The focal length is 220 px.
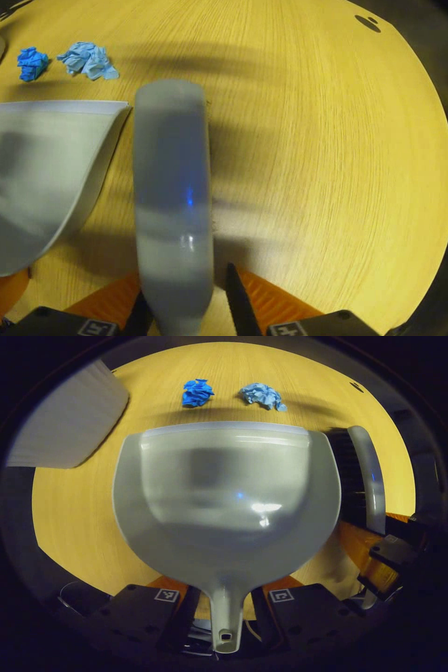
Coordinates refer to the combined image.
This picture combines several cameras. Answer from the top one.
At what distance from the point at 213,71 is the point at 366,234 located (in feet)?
0.620

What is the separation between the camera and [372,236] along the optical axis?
0.141 meters

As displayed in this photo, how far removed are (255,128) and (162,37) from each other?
0.408 feet

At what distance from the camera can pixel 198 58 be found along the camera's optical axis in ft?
0.507

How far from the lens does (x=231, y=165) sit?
13.9cm

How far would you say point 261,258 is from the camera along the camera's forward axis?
12.9 cm

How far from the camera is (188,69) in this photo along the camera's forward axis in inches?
5.97

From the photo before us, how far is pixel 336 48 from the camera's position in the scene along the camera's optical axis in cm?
17.9

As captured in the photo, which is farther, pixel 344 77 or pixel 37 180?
pixel 344 77

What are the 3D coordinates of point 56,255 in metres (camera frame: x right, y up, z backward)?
(-0.122, -0.074, -0.113)

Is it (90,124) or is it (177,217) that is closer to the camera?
(177,217)

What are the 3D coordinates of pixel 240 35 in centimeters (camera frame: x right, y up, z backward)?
(2.0, 13.8, -16.5)

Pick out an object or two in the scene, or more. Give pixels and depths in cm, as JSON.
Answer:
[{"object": "dustpan", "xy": [21, 183], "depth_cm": 11.9}, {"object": "grey broom", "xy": [171, 176], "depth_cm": 9.2}, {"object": "scraps", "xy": [31, 62], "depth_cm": 11.7}]

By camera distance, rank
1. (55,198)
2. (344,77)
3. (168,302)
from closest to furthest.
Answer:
(168,302), (55,198), (344,77)

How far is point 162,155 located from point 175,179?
13 millimetres

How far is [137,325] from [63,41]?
0.937ft

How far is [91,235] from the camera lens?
120 mm

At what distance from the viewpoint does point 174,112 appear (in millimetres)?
95
